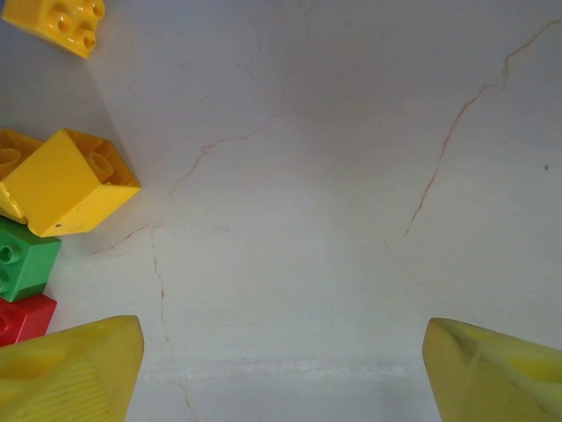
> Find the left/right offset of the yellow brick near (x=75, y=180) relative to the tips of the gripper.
left by 8.9 centimetres
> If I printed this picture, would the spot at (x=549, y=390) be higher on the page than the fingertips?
no
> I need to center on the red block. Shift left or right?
left
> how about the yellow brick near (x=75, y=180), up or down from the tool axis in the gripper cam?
up
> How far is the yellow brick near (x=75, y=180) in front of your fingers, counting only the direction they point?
6.7 centimetres
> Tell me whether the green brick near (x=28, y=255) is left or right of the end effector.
left
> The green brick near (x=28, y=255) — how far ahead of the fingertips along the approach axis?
6.8 centimetres
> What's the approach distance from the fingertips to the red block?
5.7 centimetres
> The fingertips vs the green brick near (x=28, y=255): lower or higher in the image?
lower
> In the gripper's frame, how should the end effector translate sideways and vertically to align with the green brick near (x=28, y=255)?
left by 12.3 centimetres, then down by 2.1 centimetres
